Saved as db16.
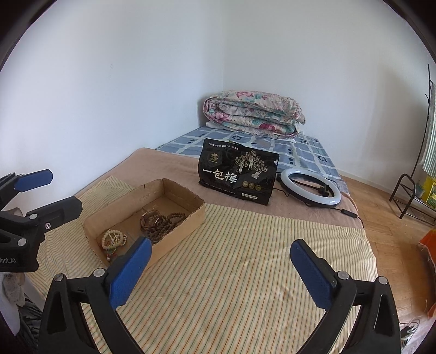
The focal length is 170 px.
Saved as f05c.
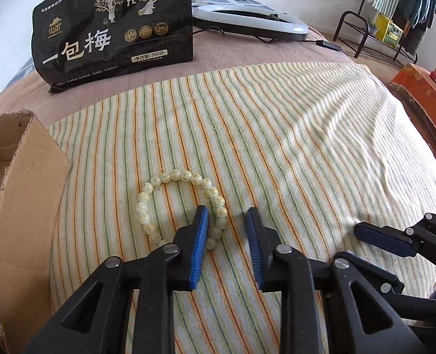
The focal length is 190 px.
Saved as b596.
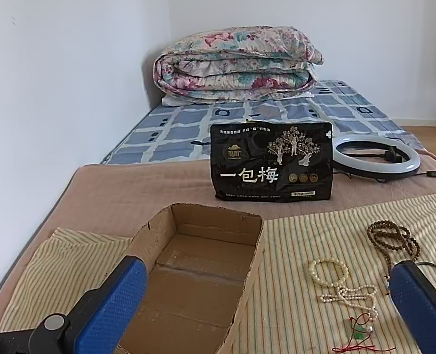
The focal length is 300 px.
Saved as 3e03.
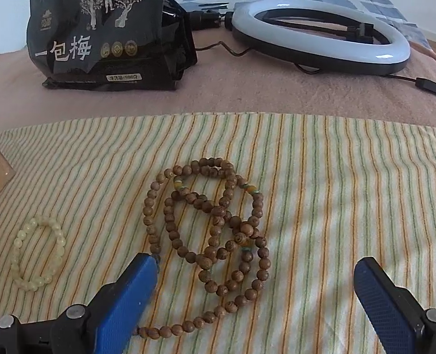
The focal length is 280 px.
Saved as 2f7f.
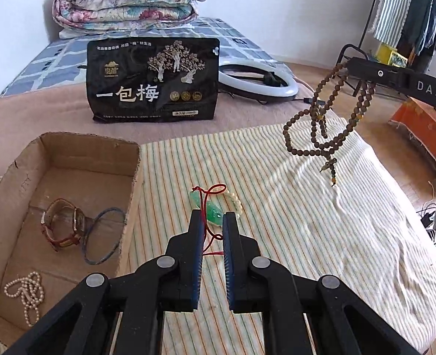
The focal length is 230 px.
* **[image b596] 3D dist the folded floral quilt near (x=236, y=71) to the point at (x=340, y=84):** 66 cm
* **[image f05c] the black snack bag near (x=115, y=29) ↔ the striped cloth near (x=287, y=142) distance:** 24 cm
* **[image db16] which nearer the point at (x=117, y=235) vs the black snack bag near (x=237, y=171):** the point at (x=117, y=235)
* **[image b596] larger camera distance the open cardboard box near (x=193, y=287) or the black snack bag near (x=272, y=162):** the black snack bag
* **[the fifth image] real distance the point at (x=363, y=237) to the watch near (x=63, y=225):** 42 cm
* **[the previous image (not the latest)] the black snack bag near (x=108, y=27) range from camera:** 24 cm
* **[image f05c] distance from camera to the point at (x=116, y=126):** 15 cm
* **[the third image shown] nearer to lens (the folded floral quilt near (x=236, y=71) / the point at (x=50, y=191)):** the point at (x=50, y=191)
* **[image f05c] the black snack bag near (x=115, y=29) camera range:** 16 cm
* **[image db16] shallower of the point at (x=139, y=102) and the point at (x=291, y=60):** the point at (x=139, y=102)
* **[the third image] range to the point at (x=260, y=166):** 56 cm
